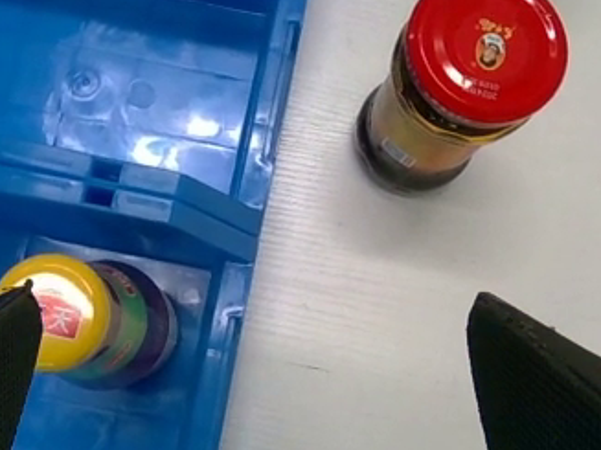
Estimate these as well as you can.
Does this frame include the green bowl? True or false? False
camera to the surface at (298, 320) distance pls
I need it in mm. Estimated at 397 millimetres.
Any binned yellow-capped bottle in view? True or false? True
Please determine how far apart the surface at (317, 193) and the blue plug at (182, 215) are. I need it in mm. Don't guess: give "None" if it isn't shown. None
